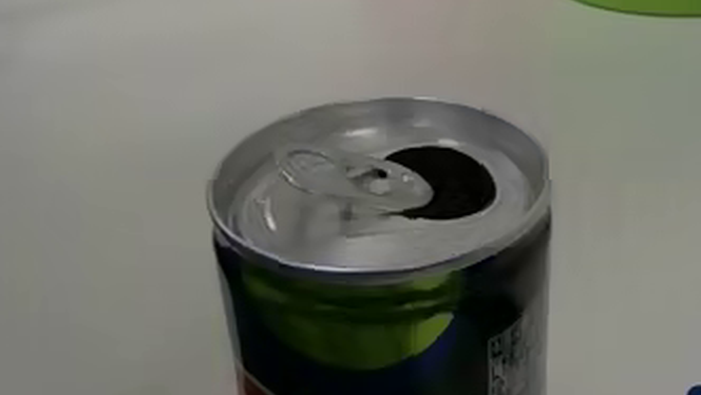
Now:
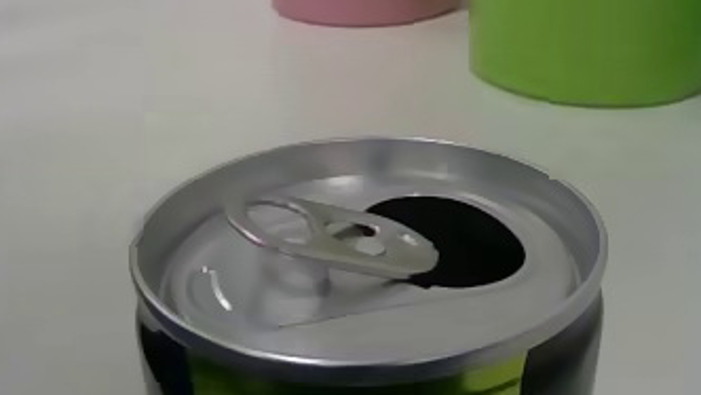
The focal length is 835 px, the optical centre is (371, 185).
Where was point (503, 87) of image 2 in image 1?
[585, 2]
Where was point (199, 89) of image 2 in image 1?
[297, 10]
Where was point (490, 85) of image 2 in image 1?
[572, 1]
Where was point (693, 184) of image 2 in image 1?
out of view
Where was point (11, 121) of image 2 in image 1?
[130, 39]
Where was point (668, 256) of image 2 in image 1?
out of view
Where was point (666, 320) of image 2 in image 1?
out of view
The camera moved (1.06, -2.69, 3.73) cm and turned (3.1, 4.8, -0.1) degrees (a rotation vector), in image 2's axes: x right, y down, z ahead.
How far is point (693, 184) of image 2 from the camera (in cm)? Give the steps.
Match in image 1: out of view, so can't triangulate
Depth by eye: about 38.0 cm
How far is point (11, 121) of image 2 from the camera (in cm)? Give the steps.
Match in image 1: (130, 39)
Lens distortion: small
With the camera's turn undone = (130, 39) rotated by (-3.1, -4.8, 0.1) degrees = (55, 81)
Disparity in x = 55 - 11 = 44 px
Pixels from centre = 55 - 371 = -316 px
Depth = (focal length * move right - pixels from centre * move ahead) / disparity = (835 * 1.06 - (-316) * 3.73) / 44 = (885.1 - (-1178.68)) / 44 = 2063.78 / 44 = 46.9 cm
